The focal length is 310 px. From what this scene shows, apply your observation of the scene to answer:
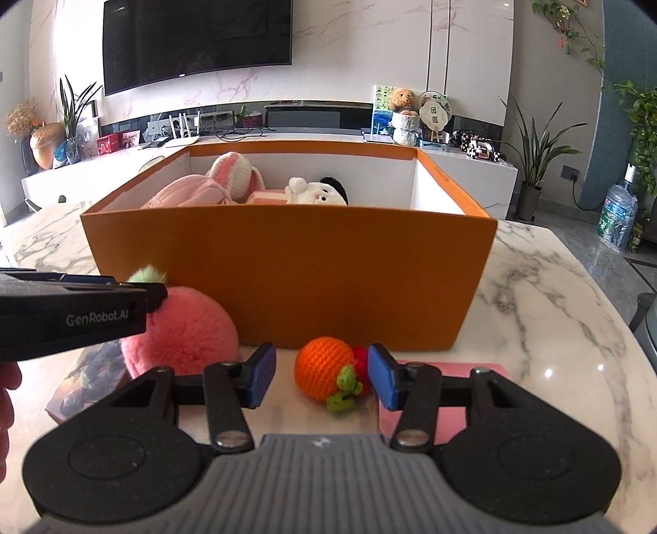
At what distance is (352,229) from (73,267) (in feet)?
1.248

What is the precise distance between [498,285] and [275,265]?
0.256 m

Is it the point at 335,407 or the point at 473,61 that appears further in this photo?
the point at 473,61

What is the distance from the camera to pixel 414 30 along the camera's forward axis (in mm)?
1136

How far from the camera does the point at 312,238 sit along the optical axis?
0.177 m

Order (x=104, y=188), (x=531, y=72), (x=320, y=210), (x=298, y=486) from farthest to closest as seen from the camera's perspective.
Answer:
(x=104, y=188)
(x=531, y=72)
(x=320, y=210)
(x=298, y=486)

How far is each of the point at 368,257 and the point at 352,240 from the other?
1.5 centimetres

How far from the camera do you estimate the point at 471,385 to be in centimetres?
8.4

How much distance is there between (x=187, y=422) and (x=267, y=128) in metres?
1.661

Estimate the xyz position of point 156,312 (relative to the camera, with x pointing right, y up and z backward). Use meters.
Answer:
(-0.100, -0.022, -0.164)

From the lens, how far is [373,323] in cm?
21.5

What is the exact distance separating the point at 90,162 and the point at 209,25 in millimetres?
1062

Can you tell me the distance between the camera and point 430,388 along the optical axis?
82 millimetres

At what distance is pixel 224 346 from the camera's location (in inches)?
7.23

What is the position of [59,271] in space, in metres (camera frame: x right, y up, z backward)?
(-0.361, 0.007, -0.304)

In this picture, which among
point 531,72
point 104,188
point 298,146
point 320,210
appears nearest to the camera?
point 320,210

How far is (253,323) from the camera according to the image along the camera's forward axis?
21.8 centimetres

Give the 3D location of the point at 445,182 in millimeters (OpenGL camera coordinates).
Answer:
(107, 83, -248)

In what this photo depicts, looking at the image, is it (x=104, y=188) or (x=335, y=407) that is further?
(x=104, y=188)

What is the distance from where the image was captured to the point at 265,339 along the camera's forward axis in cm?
22.8

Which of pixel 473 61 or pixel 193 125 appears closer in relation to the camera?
pixel 473 61

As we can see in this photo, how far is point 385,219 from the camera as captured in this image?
0.553 feet

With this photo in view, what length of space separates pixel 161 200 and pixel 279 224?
0.123 metres
